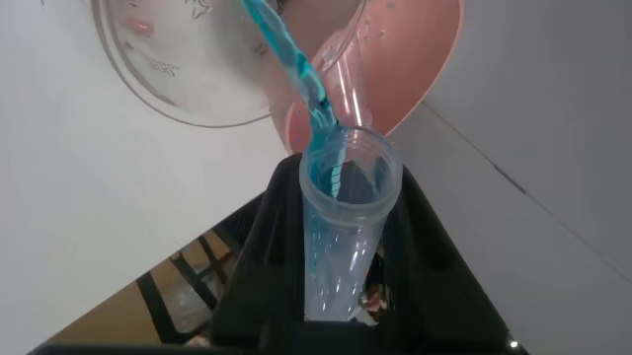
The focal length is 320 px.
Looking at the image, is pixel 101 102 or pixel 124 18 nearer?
pixel 124 18

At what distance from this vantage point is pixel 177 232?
0.339m

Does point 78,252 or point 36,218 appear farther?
point 78,252

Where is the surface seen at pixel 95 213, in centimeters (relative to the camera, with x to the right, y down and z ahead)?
(-17.1, 2.5, 24.8)

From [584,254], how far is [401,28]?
0.314 meters

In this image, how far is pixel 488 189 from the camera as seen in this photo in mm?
414

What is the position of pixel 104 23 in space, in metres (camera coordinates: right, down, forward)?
(-0.104, -0.079, 0.158)

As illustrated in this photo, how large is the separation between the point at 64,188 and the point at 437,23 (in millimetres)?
285

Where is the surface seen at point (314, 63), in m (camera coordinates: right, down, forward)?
(0.000, -0.059, 0.160)

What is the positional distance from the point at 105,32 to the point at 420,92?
22.5 cm

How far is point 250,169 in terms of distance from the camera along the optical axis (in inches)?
13.20

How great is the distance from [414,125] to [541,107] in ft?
0.655

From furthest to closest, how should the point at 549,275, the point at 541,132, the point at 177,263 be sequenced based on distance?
the point at 177,263
the point at 549,275
the point at 541,132

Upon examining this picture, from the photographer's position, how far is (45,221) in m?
0.225

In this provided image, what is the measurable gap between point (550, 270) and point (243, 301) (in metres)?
0.465

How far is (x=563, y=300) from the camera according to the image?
41.1cm

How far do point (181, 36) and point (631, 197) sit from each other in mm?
363

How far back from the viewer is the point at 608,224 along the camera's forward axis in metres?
0.296

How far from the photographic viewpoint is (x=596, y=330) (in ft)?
1.294

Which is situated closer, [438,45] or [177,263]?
[438,45]

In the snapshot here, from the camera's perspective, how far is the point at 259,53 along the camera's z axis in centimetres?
23.0

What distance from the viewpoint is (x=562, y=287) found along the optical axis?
0.399 meters

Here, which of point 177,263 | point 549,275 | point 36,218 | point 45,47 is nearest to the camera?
point 45,47
